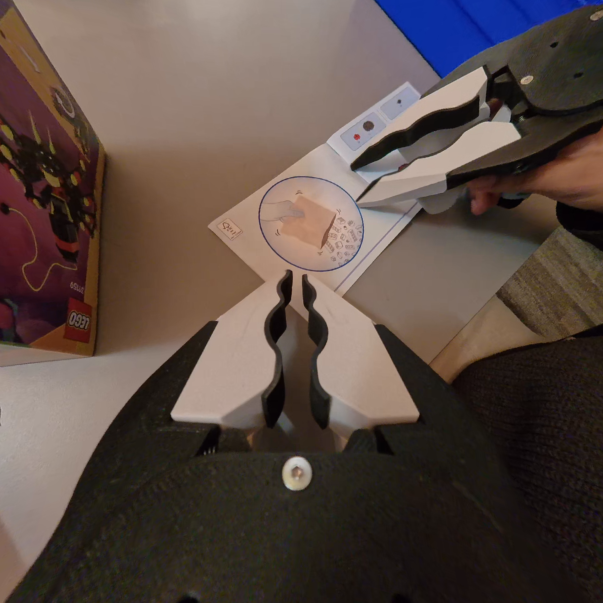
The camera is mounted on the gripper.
Let me know the depth of point column 398, row 3. [inches] Say it as you would aloud.
=> twelve inches
Let me know the depth of point column 211, row 355. [inches] Say it as you would aloud.
=> three inches
Let me know the depth of point column 395, row 157. [inches] Say it as you would aloud.
=> nine inches
Let me know the depth of point column 488, row 404. [inches] Say it as you would aloud.
=> eight inches
Let me know the depth of point column 175, row 44. [inches] Say it as you would aloud.
=> nine inches
Let me know the depth of point column 297, row 228. [inches] Say it as you would aloud.
=> eight inches
Depth estimate for point column 566, row 301, please. [inches] Say it as you would aloud.
=> fifty-one inches
